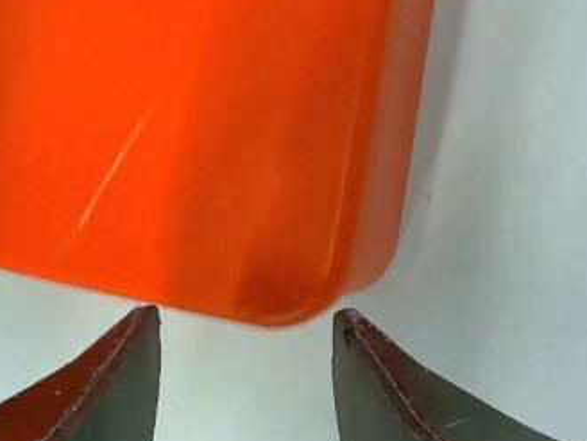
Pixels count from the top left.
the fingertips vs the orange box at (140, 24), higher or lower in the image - lower
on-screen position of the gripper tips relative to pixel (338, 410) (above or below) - above
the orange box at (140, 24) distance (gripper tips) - 4 inches
